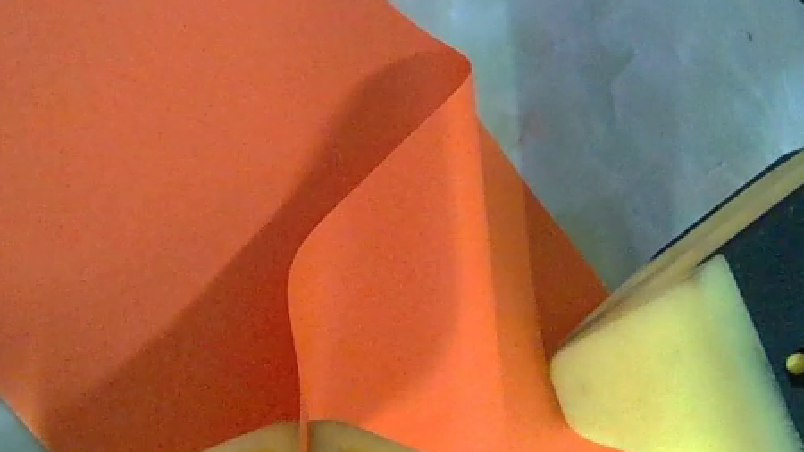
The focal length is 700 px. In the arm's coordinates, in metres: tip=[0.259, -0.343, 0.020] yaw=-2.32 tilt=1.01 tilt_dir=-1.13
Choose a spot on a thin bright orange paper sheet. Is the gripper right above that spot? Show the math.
Thin bright orange paper sheet: at (47, 18)
Where the gripper would land: (288, 418)
Gap right in the picture ≈ -0.041 m
Gap up in the picture ≈ 0.053 m
Picture right, in the arm's axes = (cos(yaw), sin(yaw)) = (cos(-2.32), sin(-2.32)) = (-0.681, -0.732)
Picture up, in the arm's axes = (-sin(yaw), cos(yaw)) = (0.732, -0.681)
Move = gap right × picture right + gap up × picture up = -0.041 × (-0.681, -0.732) + 0.053 × (0.732, -0.681) = (0.067, -0.006) m
Goal = tip + move = (0.259, -0.343) + (0.067, -0.006) = (0.326, -0.349) m
Length of the move = √(0.067² + (-0.006)²) = 0.067 m
Lined up (within 0.02 m)? 0.067 ≥ 0.02, so no
